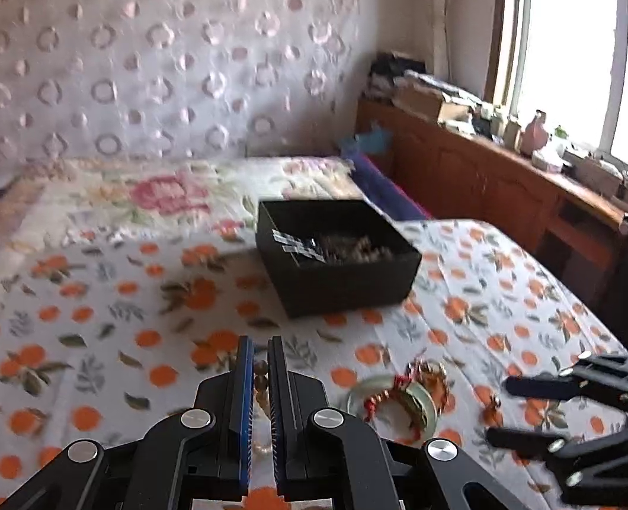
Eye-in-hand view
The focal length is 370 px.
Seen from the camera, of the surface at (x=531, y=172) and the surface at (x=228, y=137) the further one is the surface at (x=228, y=137).
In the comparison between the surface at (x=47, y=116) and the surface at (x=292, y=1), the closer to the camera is the surface at (x=47, y=116).
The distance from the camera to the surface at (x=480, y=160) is 1.5 m.
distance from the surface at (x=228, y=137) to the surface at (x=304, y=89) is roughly 0.6 m
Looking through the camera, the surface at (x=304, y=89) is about 2.1 m away.
